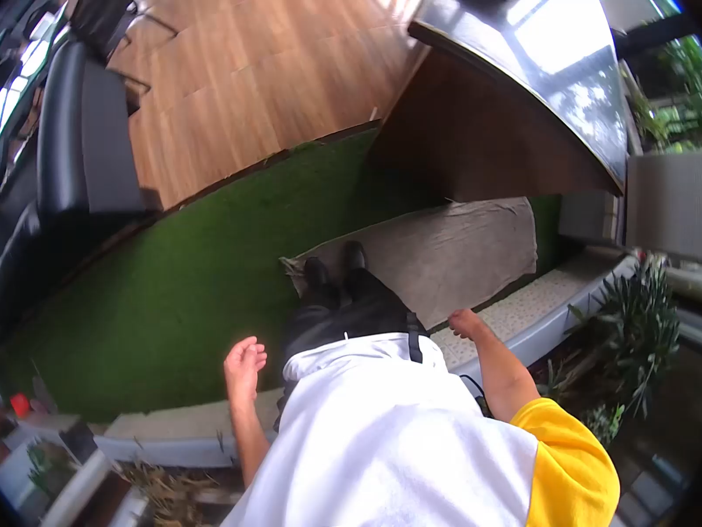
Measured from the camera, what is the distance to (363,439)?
0.24 metres

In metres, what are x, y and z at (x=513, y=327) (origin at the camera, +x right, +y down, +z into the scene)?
(0.792, 0.317, 1.125)

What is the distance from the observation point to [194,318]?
1.26 meters

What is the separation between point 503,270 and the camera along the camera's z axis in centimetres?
139.3

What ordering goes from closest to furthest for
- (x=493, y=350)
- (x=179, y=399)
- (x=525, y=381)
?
(x=525, y=381) < (x=493, y=350) < (x=179, y=399)

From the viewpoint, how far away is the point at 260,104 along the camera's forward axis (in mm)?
1123

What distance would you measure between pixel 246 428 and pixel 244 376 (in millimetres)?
95

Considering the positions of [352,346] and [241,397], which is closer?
[241,397]

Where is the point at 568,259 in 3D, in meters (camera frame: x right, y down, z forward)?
(1.460, -0.013, 1.383)

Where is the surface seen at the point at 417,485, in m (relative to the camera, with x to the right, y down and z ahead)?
(0.054, 0.178, 0.158)

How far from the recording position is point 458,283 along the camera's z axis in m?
1.35

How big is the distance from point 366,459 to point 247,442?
266 millimetres

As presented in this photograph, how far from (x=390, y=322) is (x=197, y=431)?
1.34 metres

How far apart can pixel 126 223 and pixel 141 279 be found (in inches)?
12.74

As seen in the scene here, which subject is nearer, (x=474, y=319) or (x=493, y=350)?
(x=493, y=350)

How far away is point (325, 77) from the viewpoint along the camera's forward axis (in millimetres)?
1135

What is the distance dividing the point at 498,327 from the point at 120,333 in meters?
2.22

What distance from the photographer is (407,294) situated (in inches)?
51.38

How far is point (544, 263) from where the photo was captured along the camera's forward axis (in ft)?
4.65

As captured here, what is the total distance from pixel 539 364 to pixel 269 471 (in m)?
1.38

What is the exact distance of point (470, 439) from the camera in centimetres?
19.3

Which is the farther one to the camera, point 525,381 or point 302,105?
point 302,105

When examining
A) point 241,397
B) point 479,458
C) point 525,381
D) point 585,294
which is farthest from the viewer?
point 585,294
